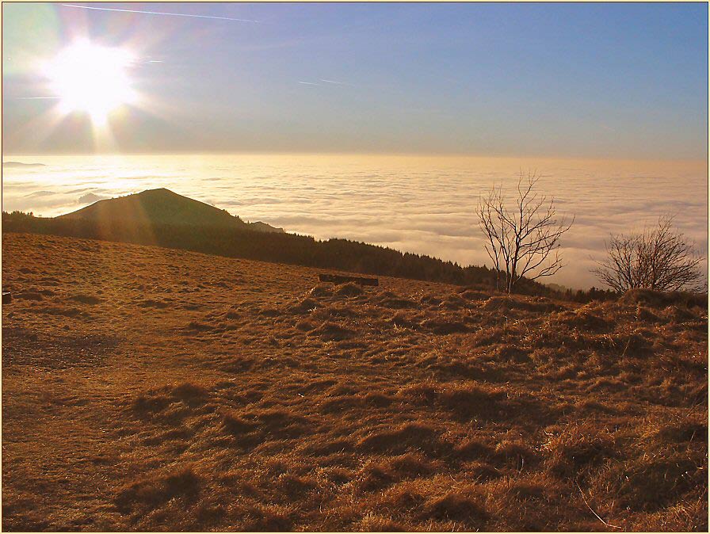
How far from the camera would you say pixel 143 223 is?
39.6 metres

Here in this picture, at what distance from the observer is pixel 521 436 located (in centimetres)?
554

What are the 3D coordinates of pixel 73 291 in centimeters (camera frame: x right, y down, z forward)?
(-844, 75, 1576)

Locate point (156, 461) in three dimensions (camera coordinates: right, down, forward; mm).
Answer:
(-2123, 2081, 5629)

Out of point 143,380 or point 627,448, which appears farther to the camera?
point 143,380

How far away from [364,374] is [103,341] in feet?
20.1

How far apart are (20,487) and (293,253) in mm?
27201

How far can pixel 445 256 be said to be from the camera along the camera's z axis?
32.4 m

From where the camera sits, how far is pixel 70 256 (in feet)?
73.3

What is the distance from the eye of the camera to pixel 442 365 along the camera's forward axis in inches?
327

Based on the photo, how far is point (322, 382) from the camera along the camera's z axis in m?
7.76

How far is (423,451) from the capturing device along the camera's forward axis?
5383 mm

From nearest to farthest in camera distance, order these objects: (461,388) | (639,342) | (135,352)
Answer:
1. (461,388)
2. (639,342)
3. (135,352)

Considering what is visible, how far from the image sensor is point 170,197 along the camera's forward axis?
5444 cm

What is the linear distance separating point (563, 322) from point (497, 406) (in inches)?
156

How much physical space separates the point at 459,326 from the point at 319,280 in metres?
9.86

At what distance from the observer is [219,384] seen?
8.16 meters

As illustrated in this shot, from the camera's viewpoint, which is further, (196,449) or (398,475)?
(196,449)

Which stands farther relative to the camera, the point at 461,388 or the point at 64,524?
the point at 461,388

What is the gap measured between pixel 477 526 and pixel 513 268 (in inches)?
619

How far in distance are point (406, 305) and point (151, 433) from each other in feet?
23.9

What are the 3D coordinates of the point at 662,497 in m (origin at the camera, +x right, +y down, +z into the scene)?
(2.45, 1.83, 4.18)

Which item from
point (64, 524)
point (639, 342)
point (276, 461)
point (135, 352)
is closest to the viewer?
point (64, 524)
